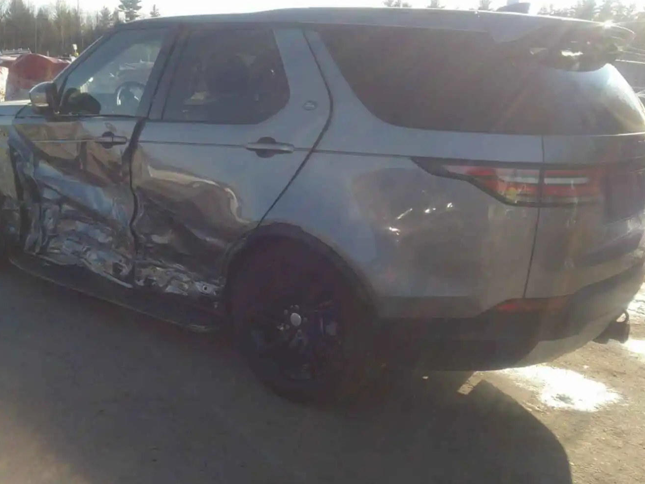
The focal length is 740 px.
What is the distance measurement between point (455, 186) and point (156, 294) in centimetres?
195

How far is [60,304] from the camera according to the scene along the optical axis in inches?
196

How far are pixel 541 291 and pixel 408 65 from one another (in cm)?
113

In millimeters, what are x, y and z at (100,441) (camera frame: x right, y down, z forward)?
(-969, 873, 3223)

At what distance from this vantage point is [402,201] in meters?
3.12

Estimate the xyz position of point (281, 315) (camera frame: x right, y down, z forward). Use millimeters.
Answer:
(-199, 361, 3632)

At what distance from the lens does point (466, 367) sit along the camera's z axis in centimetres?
325

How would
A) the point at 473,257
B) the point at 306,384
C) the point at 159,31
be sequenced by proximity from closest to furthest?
the point at 473,257 → the point at 306,384 → the point at 159,31

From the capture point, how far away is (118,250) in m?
4.36

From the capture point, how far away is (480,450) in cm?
338

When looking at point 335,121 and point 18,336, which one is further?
point 18,336

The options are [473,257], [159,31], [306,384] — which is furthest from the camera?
[159,31]

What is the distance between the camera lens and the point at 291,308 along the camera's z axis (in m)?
3.59

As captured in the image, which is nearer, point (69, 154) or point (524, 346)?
point (524, 346)

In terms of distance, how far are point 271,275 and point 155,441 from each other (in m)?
0.94

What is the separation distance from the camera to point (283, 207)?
348cm

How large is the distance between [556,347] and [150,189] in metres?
2.26

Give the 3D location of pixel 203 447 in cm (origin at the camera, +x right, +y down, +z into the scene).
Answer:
(-52, 90, 325)

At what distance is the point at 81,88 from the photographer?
4656mm

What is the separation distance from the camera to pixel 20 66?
19261 millimetres

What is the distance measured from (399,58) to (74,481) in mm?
2239

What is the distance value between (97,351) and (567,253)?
262cm

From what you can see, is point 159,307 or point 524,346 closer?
point 524,346
